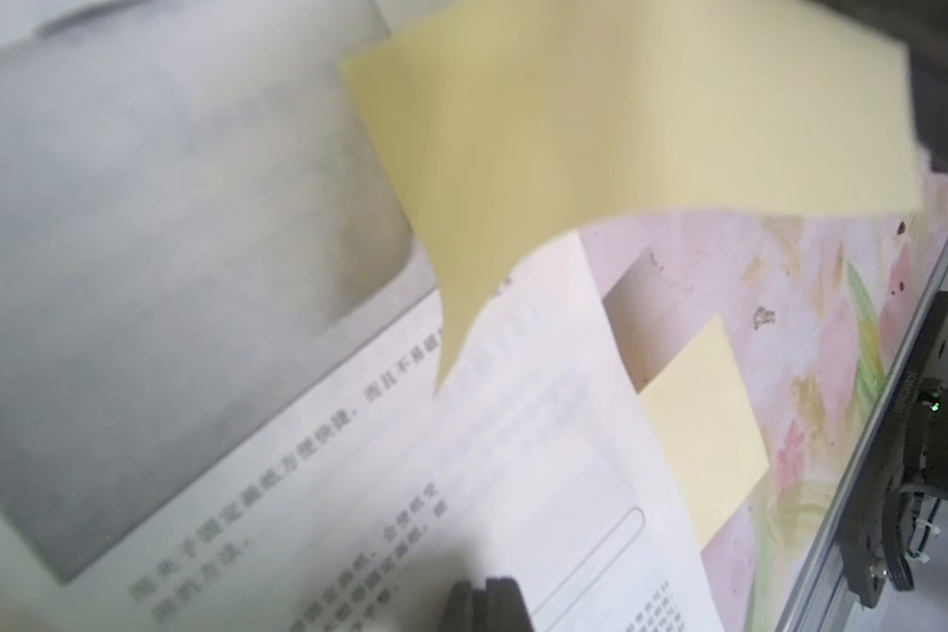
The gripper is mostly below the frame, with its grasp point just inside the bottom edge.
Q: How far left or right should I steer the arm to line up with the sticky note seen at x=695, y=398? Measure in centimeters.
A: 6.3 cm right.
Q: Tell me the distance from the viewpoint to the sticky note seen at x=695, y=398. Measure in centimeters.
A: ~15.6 cm.
